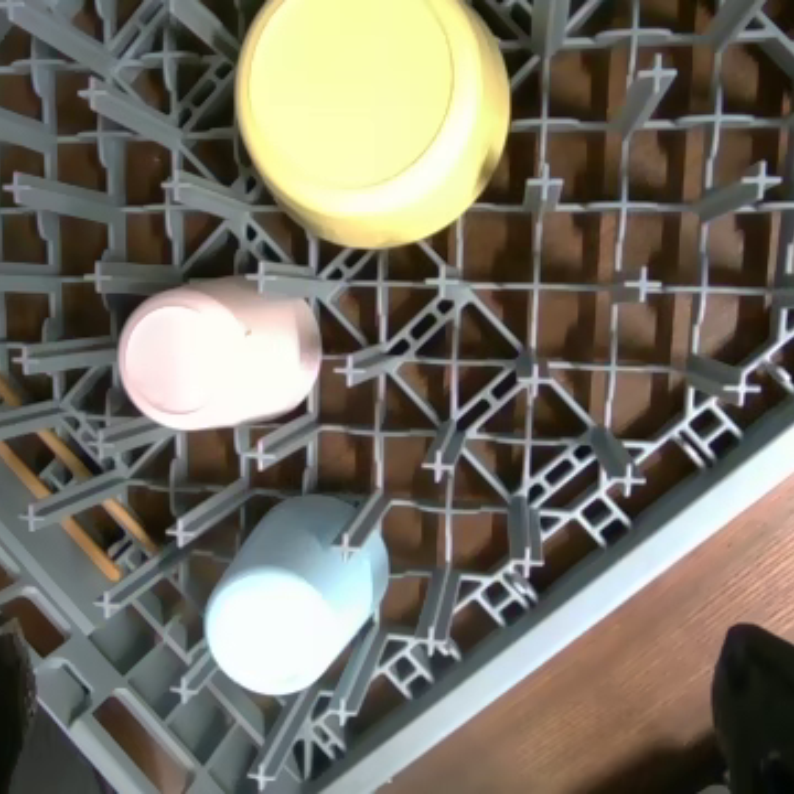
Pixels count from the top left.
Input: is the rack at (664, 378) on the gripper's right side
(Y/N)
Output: Y
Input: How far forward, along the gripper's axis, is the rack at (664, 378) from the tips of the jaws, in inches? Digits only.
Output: 10.0
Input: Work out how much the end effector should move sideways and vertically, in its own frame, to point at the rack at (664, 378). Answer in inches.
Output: right by 5.7 and down by 2.7
